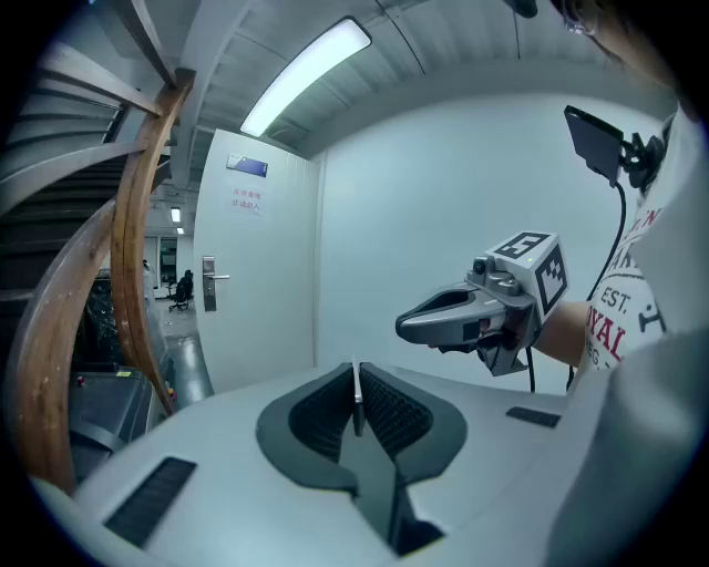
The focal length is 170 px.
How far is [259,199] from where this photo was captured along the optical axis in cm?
104.1

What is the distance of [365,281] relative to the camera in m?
1.175

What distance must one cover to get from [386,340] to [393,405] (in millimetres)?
1100

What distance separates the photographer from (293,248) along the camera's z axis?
1282 mm

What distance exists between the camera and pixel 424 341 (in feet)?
0.495

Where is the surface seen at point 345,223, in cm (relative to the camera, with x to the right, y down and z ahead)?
(-7.6, -46.3, 123.5)

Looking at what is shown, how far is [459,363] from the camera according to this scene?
0.826 m

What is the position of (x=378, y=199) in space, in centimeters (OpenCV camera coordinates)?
(16.0, -57.6, 107.3)

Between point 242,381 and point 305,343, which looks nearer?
point 242,381

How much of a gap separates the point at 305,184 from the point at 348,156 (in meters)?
0.432

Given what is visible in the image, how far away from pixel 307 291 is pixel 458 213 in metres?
1.253

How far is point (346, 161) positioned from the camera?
1.186 meters

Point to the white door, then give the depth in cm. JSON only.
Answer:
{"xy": [266, 276], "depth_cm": 115.0}

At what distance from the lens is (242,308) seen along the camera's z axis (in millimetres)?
1034

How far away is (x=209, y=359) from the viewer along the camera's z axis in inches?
34.20

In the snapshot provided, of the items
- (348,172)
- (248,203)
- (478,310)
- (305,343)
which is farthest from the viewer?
(305,343)

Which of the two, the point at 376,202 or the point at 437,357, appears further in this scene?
the point at 376,202

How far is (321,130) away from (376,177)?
961mm
